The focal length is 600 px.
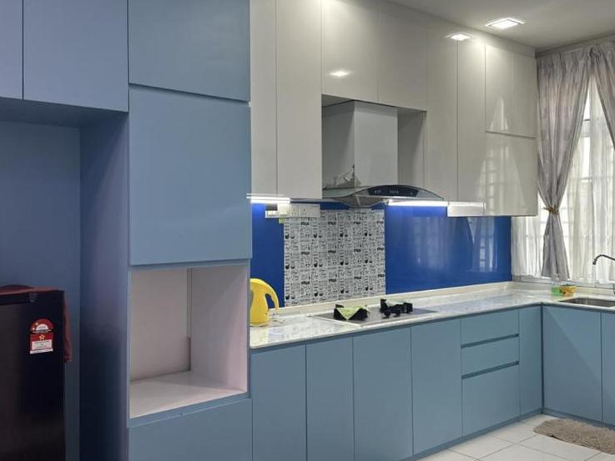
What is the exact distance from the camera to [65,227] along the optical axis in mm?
2730

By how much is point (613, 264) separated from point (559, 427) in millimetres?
1306

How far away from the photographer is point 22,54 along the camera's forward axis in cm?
210

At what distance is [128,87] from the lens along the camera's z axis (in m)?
2.37

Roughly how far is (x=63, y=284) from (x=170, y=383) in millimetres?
696

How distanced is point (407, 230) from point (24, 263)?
2630mm

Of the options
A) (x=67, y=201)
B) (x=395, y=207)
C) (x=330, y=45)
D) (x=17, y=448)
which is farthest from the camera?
(x=395, y=207)

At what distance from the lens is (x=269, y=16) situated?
3113mm

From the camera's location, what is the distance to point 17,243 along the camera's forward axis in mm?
2582

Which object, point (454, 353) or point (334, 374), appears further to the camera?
point (454, 353)

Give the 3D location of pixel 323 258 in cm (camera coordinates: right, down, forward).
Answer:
(10, 18, 382)

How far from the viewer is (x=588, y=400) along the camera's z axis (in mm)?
4142

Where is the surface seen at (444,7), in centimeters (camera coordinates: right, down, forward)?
(89, -146, 385)

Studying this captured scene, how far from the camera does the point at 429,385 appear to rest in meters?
3.58

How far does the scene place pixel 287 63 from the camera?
3.19 m

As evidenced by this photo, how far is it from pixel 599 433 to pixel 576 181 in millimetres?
1885

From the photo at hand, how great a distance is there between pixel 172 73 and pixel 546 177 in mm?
3448

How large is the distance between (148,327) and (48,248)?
2.07ft

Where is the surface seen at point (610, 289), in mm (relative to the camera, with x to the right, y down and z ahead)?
(2289, 446, 4555)

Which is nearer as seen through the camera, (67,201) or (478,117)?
(67,201)

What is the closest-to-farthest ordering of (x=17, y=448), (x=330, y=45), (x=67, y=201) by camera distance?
(x=17, y=448) < (x=67, y=201) < (x=330, y=45)

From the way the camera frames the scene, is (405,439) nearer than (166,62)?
No

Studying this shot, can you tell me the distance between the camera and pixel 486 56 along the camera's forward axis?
441cm
